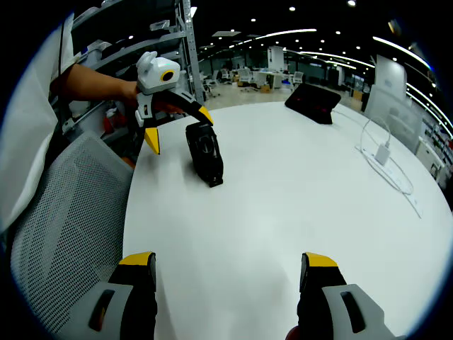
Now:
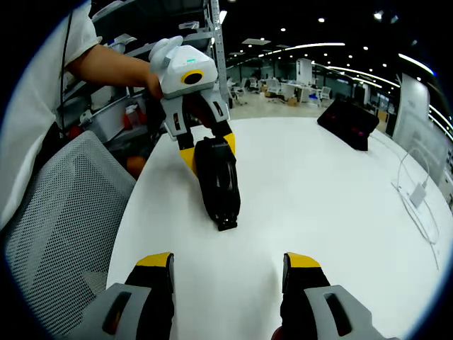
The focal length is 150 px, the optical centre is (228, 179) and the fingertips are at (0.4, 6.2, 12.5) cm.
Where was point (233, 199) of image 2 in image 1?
[218, 163]
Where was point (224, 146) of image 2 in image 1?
[207, 126]
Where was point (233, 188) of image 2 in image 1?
[216, 154]
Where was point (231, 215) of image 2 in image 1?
[217, 174]
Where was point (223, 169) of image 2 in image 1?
[209, 140]
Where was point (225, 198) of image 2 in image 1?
[211, 162]
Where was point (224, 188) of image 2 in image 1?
[210, 153]
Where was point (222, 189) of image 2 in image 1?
[209, 154]
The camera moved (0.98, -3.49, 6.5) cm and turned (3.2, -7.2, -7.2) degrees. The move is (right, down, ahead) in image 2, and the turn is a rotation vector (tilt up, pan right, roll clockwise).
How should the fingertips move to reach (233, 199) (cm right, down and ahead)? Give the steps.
Same point in image 1: (218, 163)
Lens distortion: small
Without the rotation = (218, 163) rotated by (-3.2, 7.2, 7.2) degrees = (238, 171)
Shift in y = 171 − 199 = -28 px
Pixels from centre = 171 − 179 = -8 px
Depth = (focal length × move down − pixels from centre × move ahead) ÷ shift = (150 × (-3.49) − (-8) × 6.5) ÷ (-28) = (-523.5 − (-52)) ÷ (-28) = -471.5 ÷ (-28) = 16.8 cm
Right of the camera = (x − centre x) × depth ÷ focal length = (233 − 228) × 16.8 ÷ 150 = 0.6 cm
Down from the camera = (y − centre y) × depth ÷ focal length = (199 − 179) × 16.8 ÷ 150 = 2.2 cm
From the fingertips = (right, down, depth) − fingertips = (0.6, 2.2, 16.8) − (0.4, 6.2, 12.5) = (0.2, -4.0, 4.3) cm
If I closed now, would that point be between the fingertips? no
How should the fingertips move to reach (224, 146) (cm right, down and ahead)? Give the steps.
Same point in image 1: (207, 126)
Lens distortion: too large to triangulate
Estimated depth ≈ 16.9 cm
Right of the camera = (x − centre x) × depth ÷ focal length = (224 − 228) × 16.9 ÷ 150 = -0.5 cm
Down from the camera = (y − centre y) × depth ÷ focal length = (146 − 179) × 16.9 ÷ 150 = -3.7 cm
From the fingertips = (right, down, depth) − fingertips = (-0.5, -3.7, 16.9) − (0.4, 6.2, 12.5) = (-0.9, -9.9, 4.4) cm
If I closed now, would that point be between the fingertips? no
